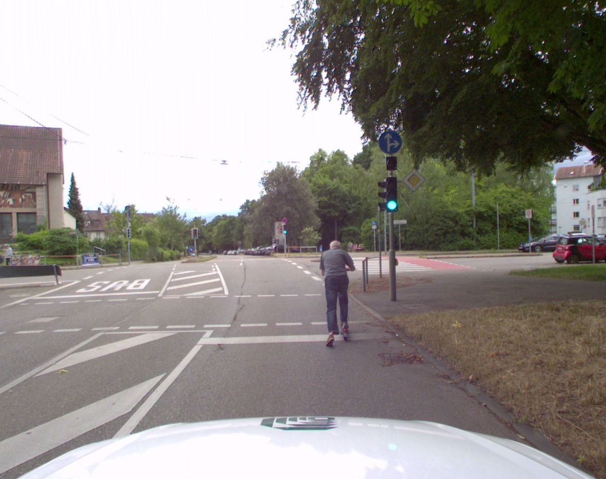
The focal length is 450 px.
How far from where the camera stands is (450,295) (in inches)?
461

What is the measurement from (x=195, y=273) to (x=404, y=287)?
11715mm

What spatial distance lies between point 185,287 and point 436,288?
854cm

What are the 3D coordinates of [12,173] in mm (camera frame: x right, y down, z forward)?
(-26978, -6044, 41579)

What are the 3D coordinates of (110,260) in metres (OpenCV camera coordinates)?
(-18.21, 1.94, 42.35)

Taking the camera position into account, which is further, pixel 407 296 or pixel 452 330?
pixel 407 296

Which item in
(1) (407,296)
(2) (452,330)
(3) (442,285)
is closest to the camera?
(2) (452,330)

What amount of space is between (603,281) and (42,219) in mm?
43600

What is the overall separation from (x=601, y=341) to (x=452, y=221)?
37.8 meters

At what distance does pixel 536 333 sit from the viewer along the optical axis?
5802 mm

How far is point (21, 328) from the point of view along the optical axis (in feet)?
28.5

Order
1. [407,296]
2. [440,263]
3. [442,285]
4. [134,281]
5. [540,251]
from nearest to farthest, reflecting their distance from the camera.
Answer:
1. [407,296]
2. [442,285]
3. [134,281]
4. [440,263]
5. [540,251]

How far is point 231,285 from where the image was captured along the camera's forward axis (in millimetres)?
16639

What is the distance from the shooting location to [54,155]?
1792 inches

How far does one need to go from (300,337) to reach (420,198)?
3571 cm

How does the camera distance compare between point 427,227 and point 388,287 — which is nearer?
point 388,287

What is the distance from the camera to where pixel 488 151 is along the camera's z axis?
17.3m

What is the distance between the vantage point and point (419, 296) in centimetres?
1189

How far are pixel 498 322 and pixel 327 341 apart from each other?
254 centimetres

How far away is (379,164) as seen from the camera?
47718mm

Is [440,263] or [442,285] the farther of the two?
[440,263]

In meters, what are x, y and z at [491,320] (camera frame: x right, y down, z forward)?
(2.78, 1.18, 6.77)

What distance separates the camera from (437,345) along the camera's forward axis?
6.02m
